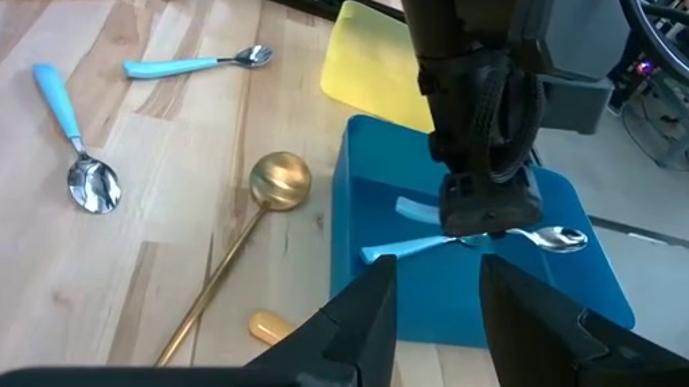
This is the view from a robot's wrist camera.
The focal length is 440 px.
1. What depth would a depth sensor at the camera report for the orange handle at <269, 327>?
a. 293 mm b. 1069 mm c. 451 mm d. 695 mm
a.
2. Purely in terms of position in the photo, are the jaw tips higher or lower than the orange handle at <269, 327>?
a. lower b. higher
b.
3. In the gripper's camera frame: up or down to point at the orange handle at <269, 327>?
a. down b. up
a.
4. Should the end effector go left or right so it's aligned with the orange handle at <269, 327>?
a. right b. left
b.
